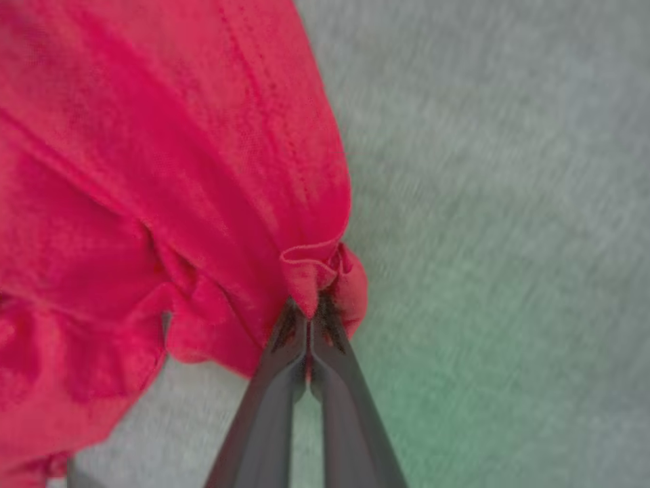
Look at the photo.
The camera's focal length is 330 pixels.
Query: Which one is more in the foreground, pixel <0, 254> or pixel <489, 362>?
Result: Pixel <0, 254>
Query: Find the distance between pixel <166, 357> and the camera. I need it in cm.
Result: 11 centimeters
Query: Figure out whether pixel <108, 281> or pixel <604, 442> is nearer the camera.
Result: Pixel <108, 281>
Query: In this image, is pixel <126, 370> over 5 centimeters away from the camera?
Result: Yep
